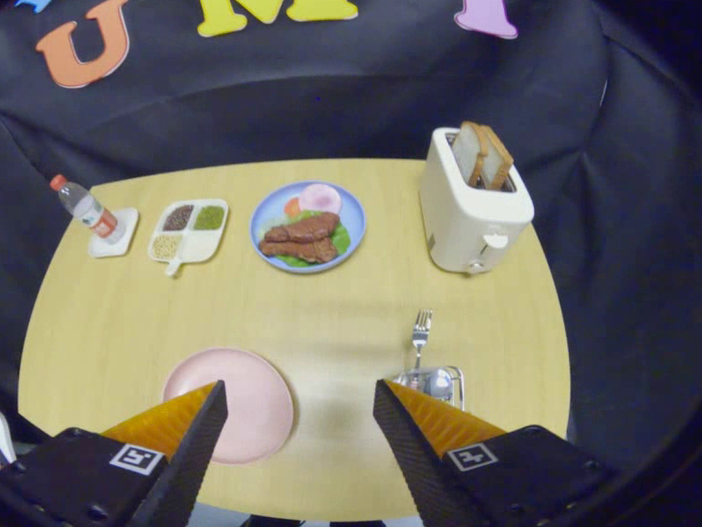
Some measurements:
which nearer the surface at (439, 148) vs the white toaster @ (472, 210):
the white toaster @ (472, 210)
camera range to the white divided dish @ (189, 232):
0.506 m
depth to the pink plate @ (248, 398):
0.358 m
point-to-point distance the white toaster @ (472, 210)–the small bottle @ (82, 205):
0.660 m
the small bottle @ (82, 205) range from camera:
0.369 m
